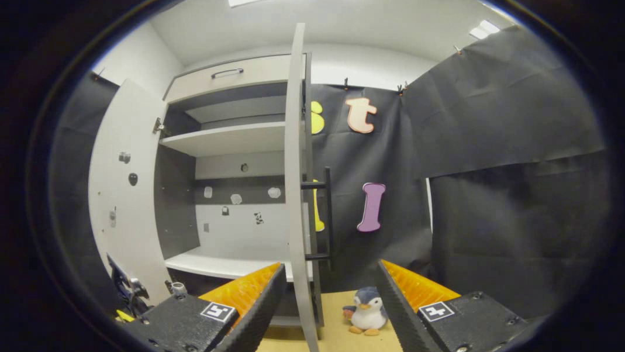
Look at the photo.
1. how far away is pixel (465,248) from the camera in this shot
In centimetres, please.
Approximately 57.6 centimetres
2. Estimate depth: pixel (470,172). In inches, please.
Approximately 23.5 inches
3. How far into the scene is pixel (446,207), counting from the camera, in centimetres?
Approximately 72.2 centimetres
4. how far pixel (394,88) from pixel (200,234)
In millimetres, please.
Approximately 1594 millimetres
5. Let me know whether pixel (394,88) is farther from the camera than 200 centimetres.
No
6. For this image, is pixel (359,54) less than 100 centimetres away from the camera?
No
